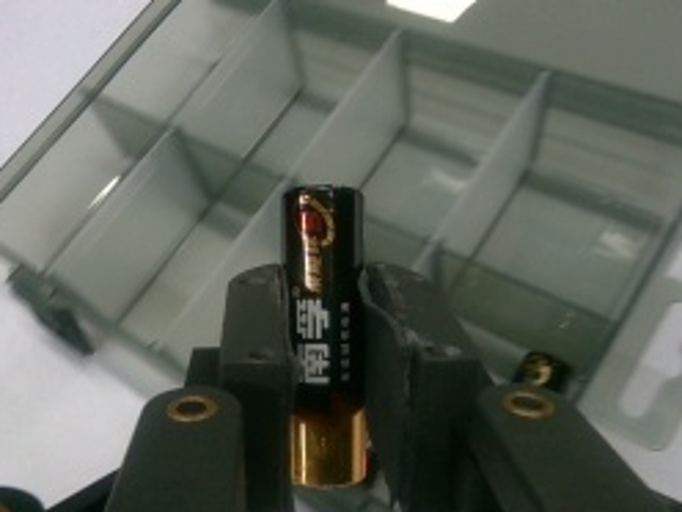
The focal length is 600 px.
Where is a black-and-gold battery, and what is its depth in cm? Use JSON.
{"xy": [323, 210], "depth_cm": 8.7}
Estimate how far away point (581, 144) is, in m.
0.190
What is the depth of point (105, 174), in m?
0.241
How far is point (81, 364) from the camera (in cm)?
21.7
